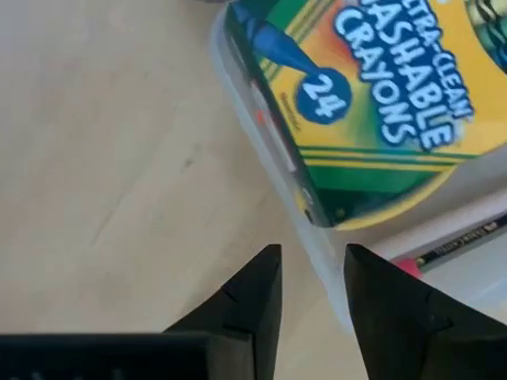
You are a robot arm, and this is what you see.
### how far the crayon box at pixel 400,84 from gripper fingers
5.9 centimetres

